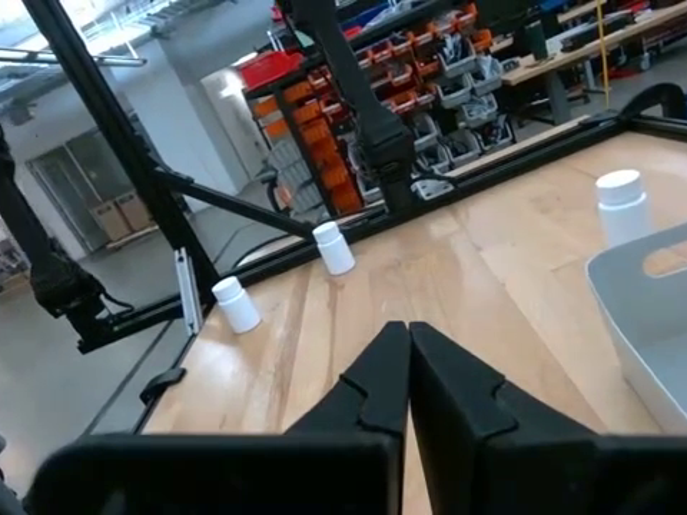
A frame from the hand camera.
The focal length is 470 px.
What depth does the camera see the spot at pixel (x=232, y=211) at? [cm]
77.1

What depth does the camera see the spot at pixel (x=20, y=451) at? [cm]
260.4

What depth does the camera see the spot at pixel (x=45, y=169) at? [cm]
492.3

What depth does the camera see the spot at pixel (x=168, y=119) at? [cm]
517.4

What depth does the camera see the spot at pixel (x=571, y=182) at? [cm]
62.5

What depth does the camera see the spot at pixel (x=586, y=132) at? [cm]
73.7

